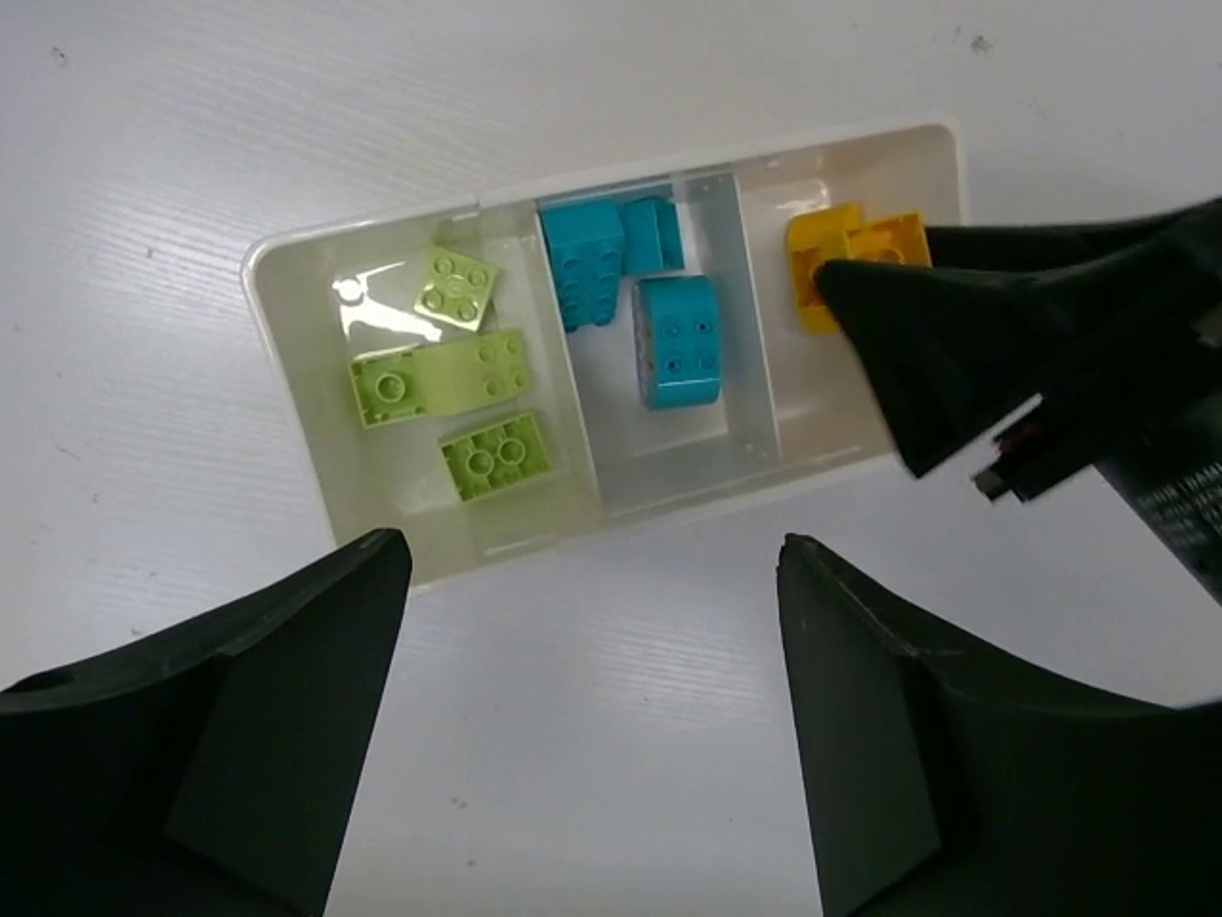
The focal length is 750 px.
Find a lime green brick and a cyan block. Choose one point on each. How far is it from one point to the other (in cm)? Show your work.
Lime green brick: pixel (493, 457), depth ≈ 36.2 cm
Cyan block: pixel (676, 316), depth ≈ 34.3 cm
Offset across the image ≈ 10.8 cm
Depth offset = 36.2 - 34.3 = 1.9 cm
Straight-line distance = sqrt(offset across the image^2 + depth offset^2) = sqrt(10.8^2 + 1.9^2) = 11.0 cm
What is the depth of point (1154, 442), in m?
0.19
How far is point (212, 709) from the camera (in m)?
0.08
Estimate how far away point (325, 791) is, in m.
0.11
